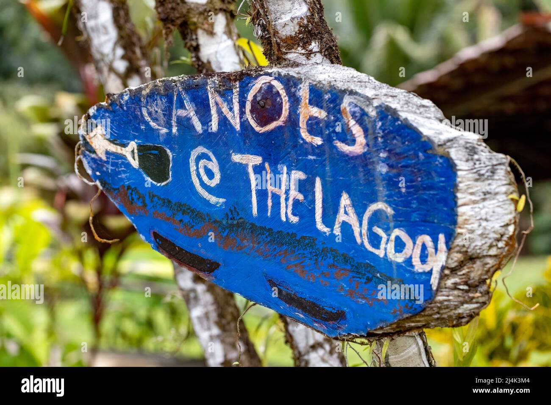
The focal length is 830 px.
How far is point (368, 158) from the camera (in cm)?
90.2
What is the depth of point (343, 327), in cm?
96.0
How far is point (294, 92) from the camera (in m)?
0.942
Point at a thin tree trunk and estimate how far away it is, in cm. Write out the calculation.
Position in the image: (407, 351)
Opposite edges: (376, 351), (431, 351)
Span in pixels = 431 - 376 = 55 px
Real span ≈ 7.0 cm
Distance = focal length × real span / span in pixels = 830 × 7.0 / 55 = 105.6 cm
